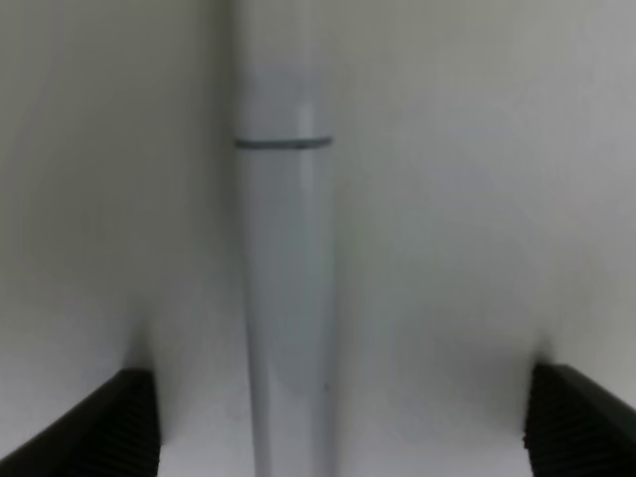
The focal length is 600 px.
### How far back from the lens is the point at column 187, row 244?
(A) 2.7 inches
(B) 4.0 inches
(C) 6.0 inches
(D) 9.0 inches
B

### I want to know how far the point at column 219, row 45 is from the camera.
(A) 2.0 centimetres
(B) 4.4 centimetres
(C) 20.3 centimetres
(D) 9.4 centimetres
D

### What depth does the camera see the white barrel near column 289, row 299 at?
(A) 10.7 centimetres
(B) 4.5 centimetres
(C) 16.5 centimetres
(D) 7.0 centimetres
A

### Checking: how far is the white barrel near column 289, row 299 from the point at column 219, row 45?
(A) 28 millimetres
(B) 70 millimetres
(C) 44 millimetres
C

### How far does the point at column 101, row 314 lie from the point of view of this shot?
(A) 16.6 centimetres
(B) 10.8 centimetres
B

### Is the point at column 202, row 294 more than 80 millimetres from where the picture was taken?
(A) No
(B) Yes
B

